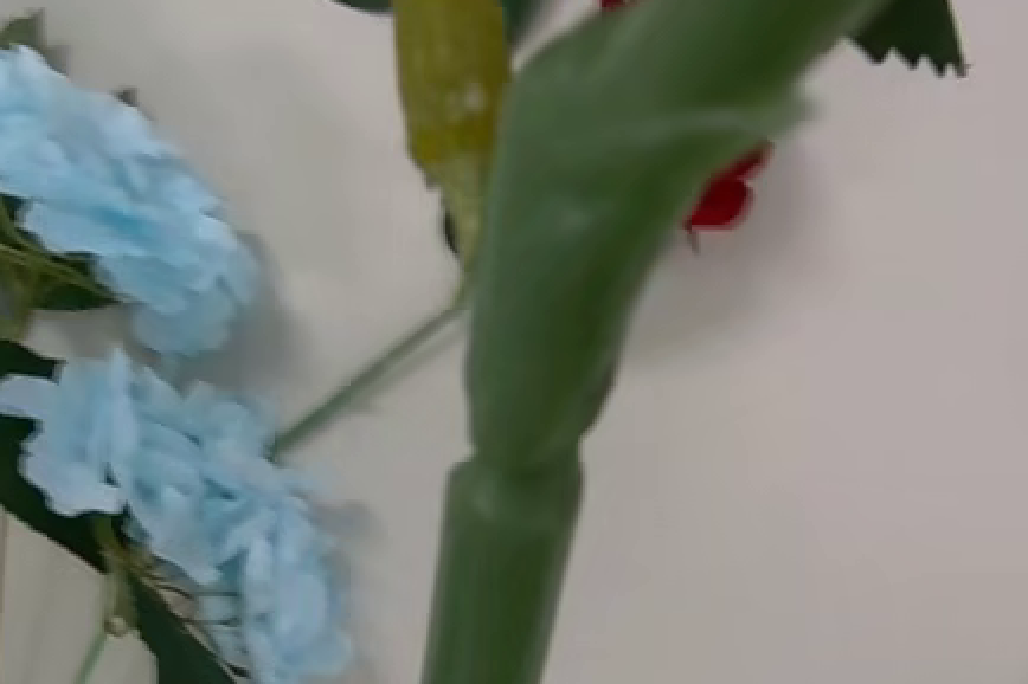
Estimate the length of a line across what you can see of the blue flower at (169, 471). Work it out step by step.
Actual span ≈ 16.4 cm
Edge pixels: (62, 368), (349, 645)
Span in pixels = √((349 - 62)² + (645 - 368)²) = 399 px
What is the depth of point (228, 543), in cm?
34.6
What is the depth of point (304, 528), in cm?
37.2
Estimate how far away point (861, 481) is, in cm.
34.5
